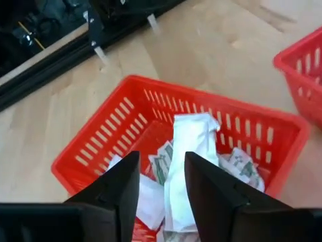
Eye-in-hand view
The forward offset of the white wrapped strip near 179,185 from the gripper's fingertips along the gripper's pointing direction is 4 centimeters.
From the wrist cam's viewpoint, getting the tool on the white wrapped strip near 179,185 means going down.
